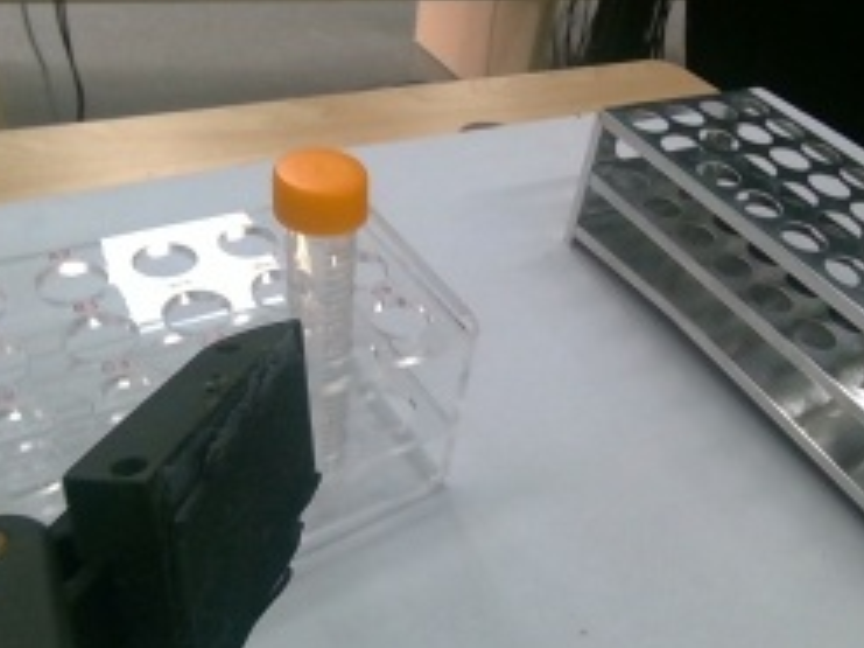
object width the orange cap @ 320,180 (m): 0.020
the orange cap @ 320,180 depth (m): 0.166
